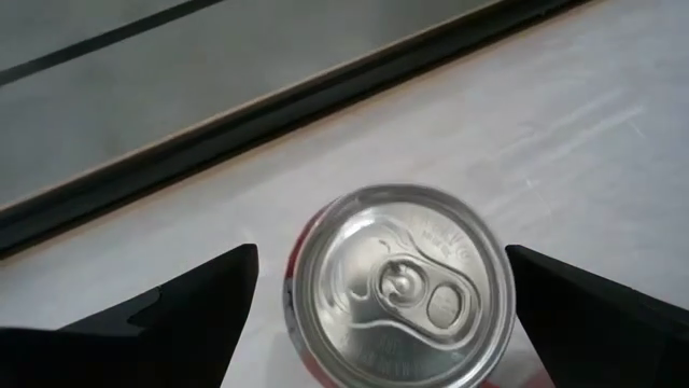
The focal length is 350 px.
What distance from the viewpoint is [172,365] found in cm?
6.4

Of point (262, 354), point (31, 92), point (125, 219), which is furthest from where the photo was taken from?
point (31, 92)

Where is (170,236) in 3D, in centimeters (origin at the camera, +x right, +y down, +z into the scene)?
(-11.4, 2.5, 22.4)

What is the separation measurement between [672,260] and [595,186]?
59mm

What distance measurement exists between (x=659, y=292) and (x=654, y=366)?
19.5 cm

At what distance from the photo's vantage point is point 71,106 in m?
0.988

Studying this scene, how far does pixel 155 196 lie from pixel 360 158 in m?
0.141

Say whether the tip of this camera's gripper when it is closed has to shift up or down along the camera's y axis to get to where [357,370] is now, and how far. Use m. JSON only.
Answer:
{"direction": "down", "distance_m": 0.021}

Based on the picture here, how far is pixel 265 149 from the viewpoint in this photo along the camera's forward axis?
243mm

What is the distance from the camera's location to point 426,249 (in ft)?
0.295

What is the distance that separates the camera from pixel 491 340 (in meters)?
0.084

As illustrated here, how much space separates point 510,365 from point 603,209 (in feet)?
0.381

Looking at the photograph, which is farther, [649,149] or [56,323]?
[649,149]

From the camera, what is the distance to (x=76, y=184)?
22.9cm

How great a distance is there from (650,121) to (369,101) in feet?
0.645

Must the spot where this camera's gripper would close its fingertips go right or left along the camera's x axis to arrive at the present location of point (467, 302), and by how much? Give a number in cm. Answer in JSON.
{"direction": "right", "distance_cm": 1.9}

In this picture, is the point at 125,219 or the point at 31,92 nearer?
the point at 125,219

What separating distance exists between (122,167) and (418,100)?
0.211 metres

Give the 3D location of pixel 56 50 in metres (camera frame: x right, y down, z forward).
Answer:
(-0.925, -0.468, 1.095)

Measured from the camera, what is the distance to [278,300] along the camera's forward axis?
208 millimetres

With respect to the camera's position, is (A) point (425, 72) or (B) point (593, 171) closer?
(B) point (593, 171)

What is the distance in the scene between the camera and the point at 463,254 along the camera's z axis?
0.292 ft

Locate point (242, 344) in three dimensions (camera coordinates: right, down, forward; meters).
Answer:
(-0.061, 0.085, 0.201)

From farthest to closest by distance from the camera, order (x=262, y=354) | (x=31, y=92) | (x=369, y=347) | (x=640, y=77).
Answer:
(x=31, y=92) → (x=640, y=77) → (x=262, y=354) → (x=369, y=347)

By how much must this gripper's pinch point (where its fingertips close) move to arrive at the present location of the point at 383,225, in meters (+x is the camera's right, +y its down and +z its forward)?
(-0.001, -0.012, -0.017)

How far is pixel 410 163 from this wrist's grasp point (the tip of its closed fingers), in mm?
137

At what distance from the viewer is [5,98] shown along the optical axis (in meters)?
1.018
